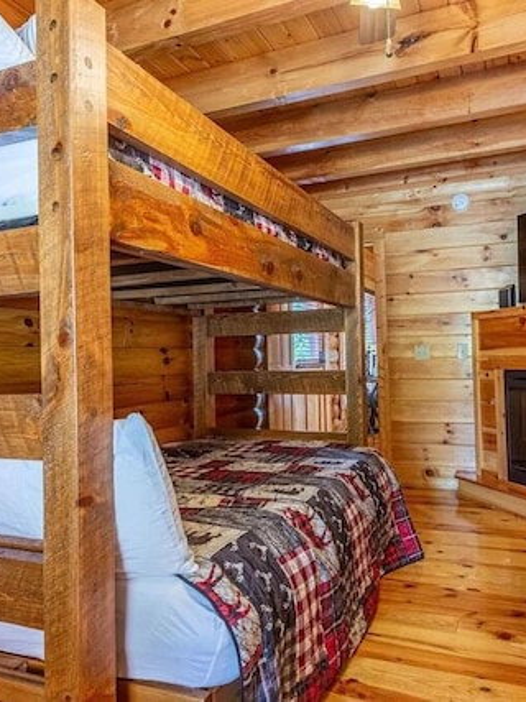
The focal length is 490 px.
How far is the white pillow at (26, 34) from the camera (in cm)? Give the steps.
Edge pixels: (32, 15), (32, 54)
Actual span ≈ 7.8 cm
Span in the image = 54 − 15 = 39 px
Depth = focal length × actual span / span in the image = 490 × 7.8 / 39 = 98.0 cm
